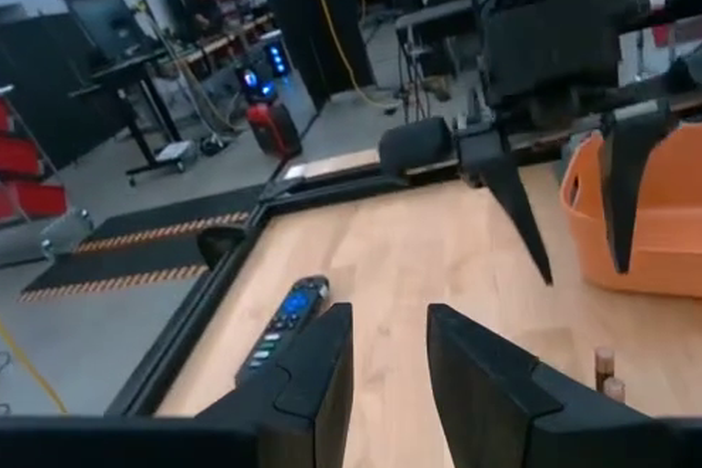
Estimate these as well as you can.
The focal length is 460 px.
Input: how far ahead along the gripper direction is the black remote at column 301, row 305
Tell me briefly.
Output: About 28.7 cm along the axis.
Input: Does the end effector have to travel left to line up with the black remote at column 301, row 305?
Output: Yes
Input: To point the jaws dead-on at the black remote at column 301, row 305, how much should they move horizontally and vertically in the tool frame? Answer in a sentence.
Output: Move the gripper 6.3 cm to the left and 14.7 cm down.
